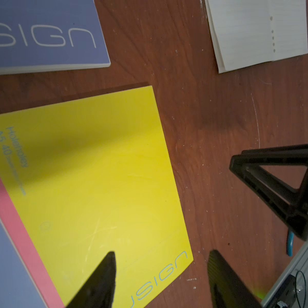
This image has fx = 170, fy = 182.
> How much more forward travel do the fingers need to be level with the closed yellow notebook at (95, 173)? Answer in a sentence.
The fingertips would come level with the closed yellow notebook at (95, 173) after a forward move of 7.1 centimetres.
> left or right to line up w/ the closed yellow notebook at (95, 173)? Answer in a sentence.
To reach the closed yellow notebook at (95, 173), the hand has to go left.
